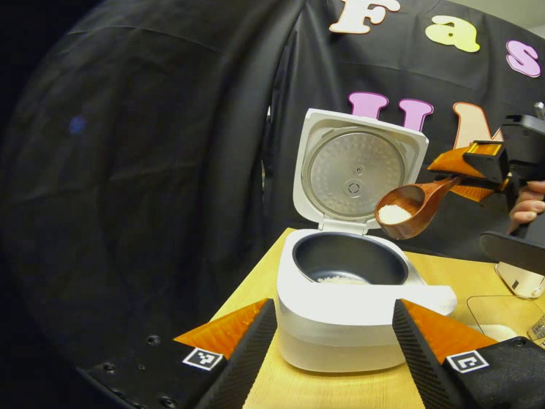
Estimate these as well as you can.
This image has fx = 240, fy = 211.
What is the depth value of the white rice cooker at (339, 312) in mm? Answer in JSON. Answer: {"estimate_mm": 198}
What is the depth value of pixel (378, 368) in mm? Answer in JSON. Answer: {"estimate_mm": 241}
What is the depth value of pixel (405, 76) in mm? Answer in JSON. Answer: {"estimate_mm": 622}
What is the depth value of pixel (222, 336) in mm? Answer in JSON. Answer: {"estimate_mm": 99}
